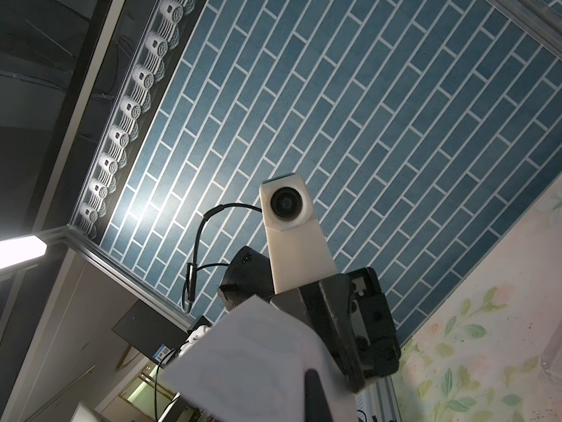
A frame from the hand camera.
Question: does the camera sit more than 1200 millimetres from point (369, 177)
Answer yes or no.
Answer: no

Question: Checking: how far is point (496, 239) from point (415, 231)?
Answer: That's roughly 180 millimetres.

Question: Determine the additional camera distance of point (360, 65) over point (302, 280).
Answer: Approximately 440 millimetres.

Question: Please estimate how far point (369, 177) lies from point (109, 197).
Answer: Just about 721 millimetres.

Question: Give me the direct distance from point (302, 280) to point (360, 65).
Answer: Just about 581 millimetres.

